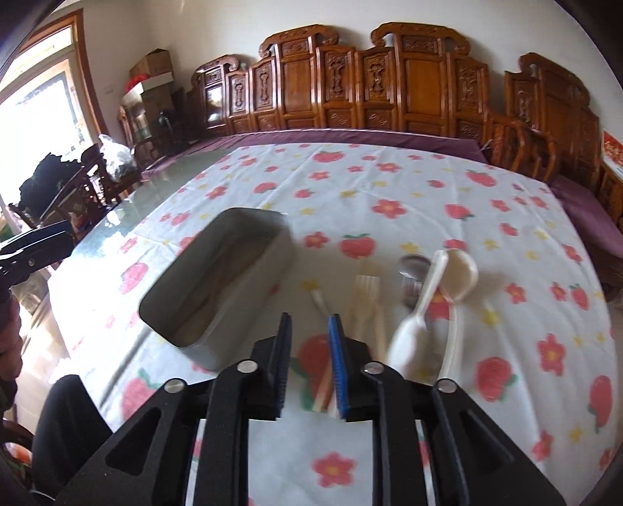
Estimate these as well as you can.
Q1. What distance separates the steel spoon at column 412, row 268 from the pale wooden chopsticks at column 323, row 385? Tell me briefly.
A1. 0.162 m or so.

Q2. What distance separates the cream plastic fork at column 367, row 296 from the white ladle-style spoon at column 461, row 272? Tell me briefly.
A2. 0.119 m or so.

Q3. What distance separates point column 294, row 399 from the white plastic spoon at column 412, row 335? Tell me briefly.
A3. 0.123 m or so.

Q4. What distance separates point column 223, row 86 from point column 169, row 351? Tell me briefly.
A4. 1.800 m or so.

